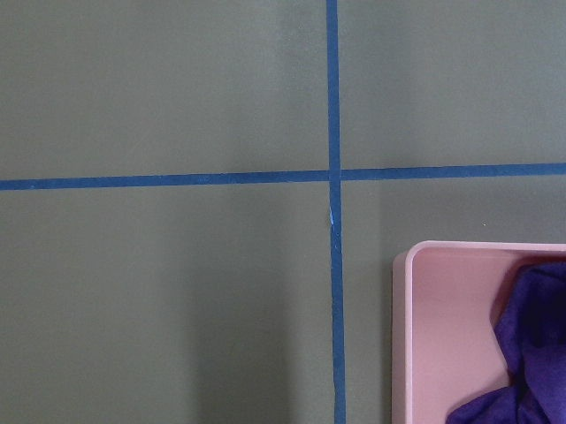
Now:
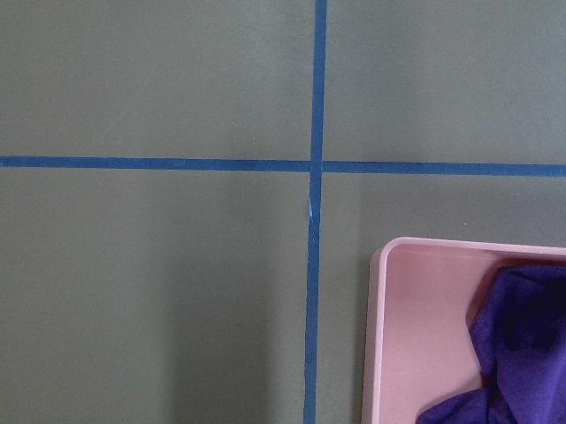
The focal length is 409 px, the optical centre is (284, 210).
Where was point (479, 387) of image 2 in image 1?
[507, 384]
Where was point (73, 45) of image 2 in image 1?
[96, 70]
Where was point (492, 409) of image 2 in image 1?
[521, 406]
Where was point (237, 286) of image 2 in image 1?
[263, 295]
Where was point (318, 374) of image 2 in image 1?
[347, 378]
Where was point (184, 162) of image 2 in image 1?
[207, 177]
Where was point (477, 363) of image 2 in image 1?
[503, 361]
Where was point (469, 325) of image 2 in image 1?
[493, 324]
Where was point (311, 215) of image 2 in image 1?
[332, 222]
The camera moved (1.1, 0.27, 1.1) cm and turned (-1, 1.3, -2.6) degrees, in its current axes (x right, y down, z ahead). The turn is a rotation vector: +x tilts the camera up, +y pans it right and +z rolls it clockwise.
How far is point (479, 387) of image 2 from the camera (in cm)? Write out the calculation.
Match in image 1: (507, 384)
Lens distortion: small
Without the rotation = (507, 384) rotated by (1, -1.3, 2.6) degrees = (486, 383)
Disparity in x = 486 - 479 = 7 px, too small to triangulate
Depth ≈ 33.6 cm
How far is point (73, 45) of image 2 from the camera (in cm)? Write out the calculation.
Match in image 1: (96, 70)
Lens distortion: small
Without the rotation = (96, 70) rotated by (1, -1.3, 2.6) degrees = (90, 52)
Disparity in x = 90 - 73 = 17 px
Pixels from centre = 90 - 284 = -194 px
Depth = (focal length × move right - pixels from centre × move ahead) / disparity = (409 × 1.1 - (-194) × 1.1) / 17 = (449.9 - (-213.4)) / 17 = 663.3 / 17 = 39.0 cm
